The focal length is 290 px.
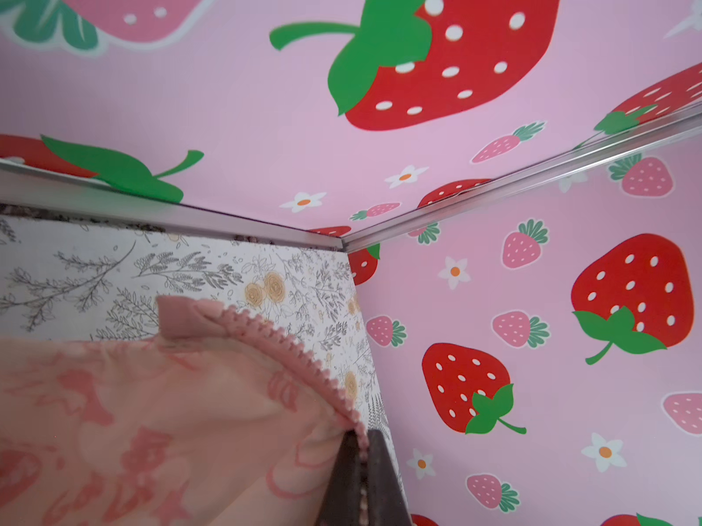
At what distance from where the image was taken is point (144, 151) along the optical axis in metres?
0.223

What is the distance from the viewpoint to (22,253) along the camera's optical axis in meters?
0.183

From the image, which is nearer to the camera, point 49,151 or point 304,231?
point 49,151

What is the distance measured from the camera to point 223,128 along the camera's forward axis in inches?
8.77

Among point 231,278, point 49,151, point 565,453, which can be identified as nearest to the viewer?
point 49,151

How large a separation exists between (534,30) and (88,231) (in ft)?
1.128

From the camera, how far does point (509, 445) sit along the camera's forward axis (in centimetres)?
54.3

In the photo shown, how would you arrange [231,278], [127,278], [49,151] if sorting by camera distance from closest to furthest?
1. [49,151]
2. [127,278]
3. [231,278]

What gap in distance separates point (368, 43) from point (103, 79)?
0.479ft

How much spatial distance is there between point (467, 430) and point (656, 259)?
1.424ft

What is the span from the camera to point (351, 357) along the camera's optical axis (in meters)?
0.511

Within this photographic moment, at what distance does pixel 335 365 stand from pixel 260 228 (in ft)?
0.740

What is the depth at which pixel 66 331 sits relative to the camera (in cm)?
19.0

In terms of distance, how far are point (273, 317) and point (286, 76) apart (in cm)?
24.7

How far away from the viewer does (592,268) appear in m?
0.493

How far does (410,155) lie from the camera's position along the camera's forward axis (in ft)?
1.167

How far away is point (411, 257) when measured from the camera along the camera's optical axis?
24.68 inches

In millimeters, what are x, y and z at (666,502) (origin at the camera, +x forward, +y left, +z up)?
(445, -522, -368)

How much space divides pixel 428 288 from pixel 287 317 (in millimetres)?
332

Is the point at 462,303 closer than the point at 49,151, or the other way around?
the point at 49,151

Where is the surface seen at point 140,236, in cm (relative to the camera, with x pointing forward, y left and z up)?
(24.7, 16.9, 1.9)

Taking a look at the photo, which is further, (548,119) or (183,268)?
(548,119)

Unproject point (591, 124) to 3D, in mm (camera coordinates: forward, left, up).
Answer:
(404, -337, 180)
